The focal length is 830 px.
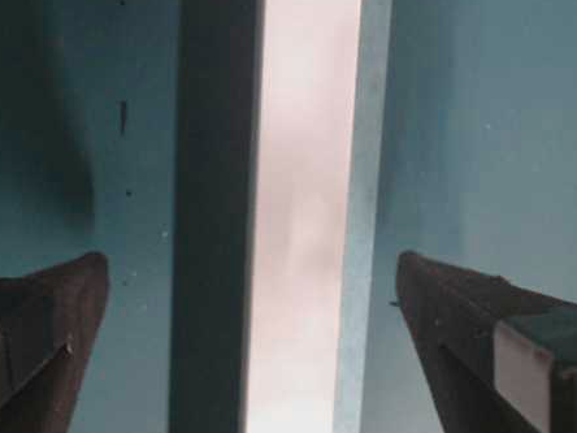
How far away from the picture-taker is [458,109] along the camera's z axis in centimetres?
15.6

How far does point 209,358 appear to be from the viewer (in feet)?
0.50

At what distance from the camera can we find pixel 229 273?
0.15m

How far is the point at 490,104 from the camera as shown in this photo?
0.16 metres

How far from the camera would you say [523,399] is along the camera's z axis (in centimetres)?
10.0

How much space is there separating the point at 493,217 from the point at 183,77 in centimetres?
6.4

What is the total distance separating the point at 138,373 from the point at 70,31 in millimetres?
63

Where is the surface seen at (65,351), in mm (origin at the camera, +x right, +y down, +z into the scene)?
(-37, 23, 137)

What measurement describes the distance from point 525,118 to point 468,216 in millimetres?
21

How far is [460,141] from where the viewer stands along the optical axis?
0.514ft

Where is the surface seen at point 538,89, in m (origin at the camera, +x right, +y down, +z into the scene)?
(0.047, -0.024, 0.156)

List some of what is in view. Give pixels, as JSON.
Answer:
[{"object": "board", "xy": [306, 246]}]

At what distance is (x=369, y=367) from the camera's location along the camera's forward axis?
0.16 meters

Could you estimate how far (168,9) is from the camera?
14.1 cm

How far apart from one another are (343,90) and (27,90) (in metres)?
0.06
